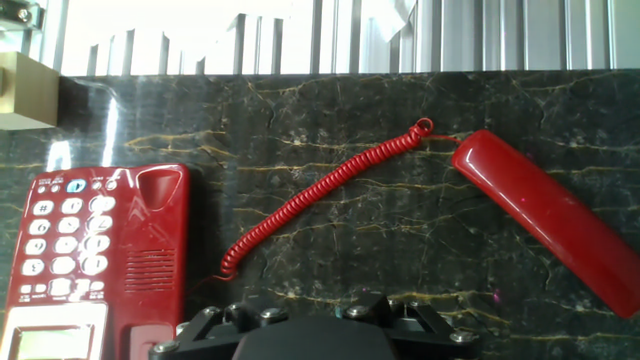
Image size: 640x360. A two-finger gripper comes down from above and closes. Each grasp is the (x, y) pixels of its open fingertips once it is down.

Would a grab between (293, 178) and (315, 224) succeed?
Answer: Yes

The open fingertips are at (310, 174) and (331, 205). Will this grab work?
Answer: Yes

